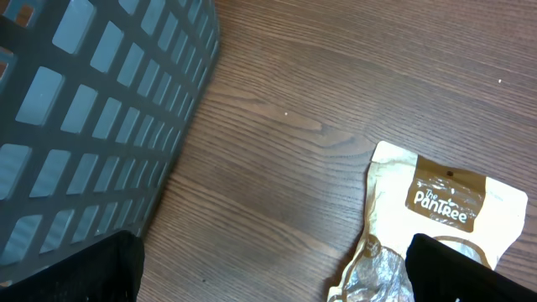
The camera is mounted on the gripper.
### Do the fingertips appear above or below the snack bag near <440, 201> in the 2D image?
below

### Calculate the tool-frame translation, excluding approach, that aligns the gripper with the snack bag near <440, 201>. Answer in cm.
17.4cm right, 9.4cm down

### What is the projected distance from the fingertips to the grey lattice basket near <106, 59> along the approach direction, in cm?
8.8cm

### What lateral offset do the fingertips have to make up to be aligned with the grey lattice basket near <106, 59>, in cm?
9.1cm left

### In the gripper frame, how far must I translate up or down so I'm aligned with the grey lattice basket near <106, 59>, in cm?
5.1cm up

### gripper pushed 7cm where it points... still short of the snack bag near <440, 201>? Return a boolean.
true

